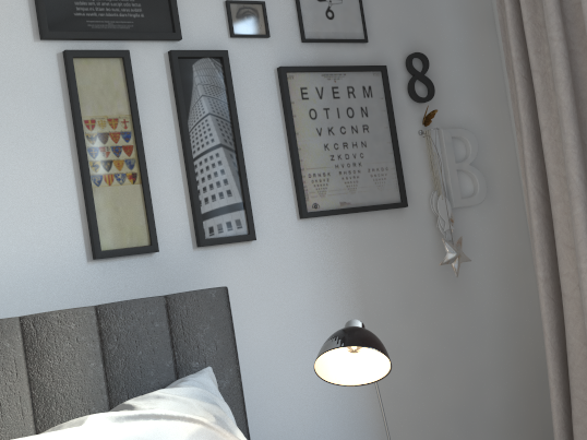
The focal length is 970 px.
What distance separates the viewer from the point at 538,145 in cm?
268

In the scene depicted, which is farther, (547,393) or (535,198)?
(547,393)

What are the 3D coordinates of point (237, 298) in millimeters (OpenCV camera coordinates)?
(-144, 202, 2480)

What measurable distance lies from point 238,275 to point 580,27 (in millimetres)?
1117

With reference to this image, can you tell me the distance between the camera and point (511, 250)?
301cm

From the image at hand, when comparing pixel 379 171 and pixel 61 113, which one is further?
pixel 379 171

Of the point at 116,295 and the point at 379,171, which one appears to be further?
the point at 379,171

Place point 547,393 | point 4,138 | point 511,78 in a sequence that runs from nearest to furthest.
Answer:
point 4,138 → point 511,78 → point 547,393

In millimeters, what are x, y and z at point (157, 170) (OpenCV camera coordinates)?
(-338, -122, 2412)

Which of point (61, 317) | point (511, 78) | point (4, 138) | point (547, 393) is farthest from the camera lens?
point (547, 393)

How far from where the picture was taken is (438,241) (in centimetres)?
286

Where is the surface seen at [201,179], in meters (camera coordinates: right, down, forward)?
(-0.23, -0.10, 2.46)

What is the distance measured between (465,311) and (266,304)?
0.68 meters

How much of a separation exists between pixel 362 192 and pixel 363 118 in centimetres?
21

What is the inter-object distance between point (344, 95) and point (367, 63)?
0.46 feet

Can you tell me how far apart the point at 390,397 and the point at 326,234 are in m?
0.49

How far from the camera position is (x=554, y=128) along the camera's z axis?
8.61 feet

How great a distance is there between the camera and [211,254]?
8.07 ft

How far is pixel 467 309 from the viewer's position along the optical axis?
2882 mm

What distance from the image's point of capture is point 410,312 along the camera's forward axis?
2770 millimetres

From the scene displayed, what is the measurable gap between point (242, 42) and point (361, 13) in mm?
412

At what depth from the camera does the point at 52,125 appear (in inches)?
90.1

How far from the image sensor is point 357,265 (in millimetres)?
2694
